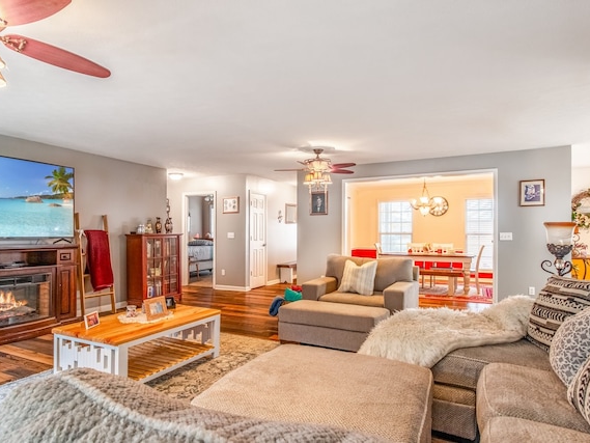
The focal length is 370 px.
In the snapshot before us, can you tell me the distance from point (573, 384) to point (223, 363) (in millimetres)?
2563

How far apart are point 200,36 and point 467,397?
8.31 feet

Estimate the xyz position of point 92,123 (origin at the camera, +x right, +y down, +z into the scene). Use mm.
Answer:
(-2117, -1020, 3793)

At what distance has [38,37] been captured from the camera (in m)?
2.12

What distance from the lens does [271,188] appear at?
8191 mm

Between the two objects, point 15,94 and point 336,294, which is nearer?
point 15,94

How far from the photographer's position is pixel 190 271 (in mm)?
9035

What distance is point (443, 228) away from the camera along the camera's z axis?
9.26 meters

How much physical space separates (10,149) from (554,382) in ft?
18.0

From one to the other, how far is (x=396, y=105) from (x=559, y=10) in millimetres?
1465

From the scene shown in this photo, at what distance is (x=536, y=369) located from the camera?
1.93 meters

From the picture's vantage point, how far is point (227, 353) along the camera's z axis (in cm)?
354

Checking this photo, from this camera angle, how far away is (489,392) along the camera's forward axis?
66.2 inches

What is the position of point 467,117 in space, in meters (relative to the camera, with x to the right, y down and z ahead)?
(1.70, -1.03, 3.70)

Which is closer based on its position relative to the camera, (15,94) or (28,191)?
(15,94)

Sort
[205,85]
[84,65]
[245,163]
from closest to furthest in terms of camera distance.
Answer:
[84,65], [205,85], [245,163]

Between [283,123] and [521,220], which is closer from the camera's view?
[283,123]

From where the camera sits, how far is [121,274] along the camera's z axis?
578cm

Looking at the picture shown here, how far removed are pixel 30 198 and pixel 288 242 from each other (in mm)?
5570

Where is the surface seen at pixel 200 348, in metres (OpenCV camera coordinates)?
(-0.87, 1.17, 3.38)

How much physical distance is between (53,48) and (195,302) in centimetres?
488

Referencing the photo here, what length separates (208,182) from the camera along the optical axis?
767 cm

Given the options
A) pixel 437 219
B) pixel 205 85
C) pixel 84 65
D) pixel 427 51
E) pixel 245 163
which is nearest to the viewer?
pixel 84 65
